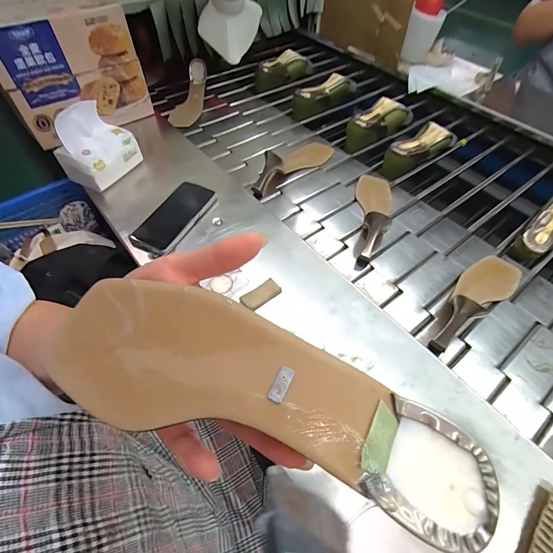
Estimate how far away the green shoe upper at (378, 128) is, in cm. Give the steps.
Opposite edges: (344, 149), (408, 108)
Actual span ~ 19.9 cm
Apparent span = sqrt((408 - 344)**2 + (149 - 108)**2) = 76 px
Focal length ~ 310 px
Depth = focal length * actual span / apparent span = 310 * 19.9 / 76 = 81.2 cm
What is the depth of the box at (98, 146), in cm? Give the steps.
Opposite edges: (64, 108), (119, 179)
Actual span ~ 16.9 cm
Apparent span = sqrt((119 - 64)**2 + (179 - 108)**2) = 90 px
Depth = focal length * actual span / apparent span = 310 * 16.9 / 90 = 58.2 cm
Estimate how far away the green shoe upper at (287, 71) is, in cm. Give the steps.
Opposite edges: (254, 87), (310, 61)
Actual span ~ 19.4 cm
Apparent span = sqrt((310 - 254)**2 + (87 - 61)**2) = 62 px
Depth = focal length * actual span / apparent span = 310 * 19.4 / 62 = 97.0 cm
